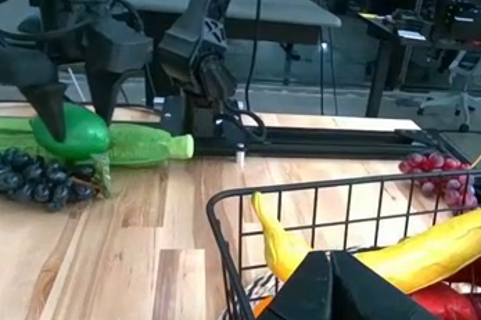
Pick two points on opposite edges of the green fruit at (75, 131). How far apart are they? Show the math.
Actual size ≈ 6.6 cm
Edge pixels: (44, 147), (101, 119)
Size in pixels = sqrt((101 - 44)^2 + (147 - 119)^2) = 64 px
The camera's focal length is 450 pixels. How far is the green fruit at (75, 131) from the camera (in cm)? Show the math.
Depth = focal length * actual size / size in pixels = 450 * 6.6 / 64 = 46.4 cm
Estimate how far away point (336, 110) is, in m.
3.252
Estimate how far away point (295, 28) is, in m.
0.944
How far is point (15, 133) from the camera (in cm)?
53.3
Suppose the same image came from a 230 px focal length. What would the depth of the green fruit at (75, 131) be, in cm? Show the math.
Depth = focal length * actual size / size in pixels = 230 * 6.6 / 64 = 23.7 cm
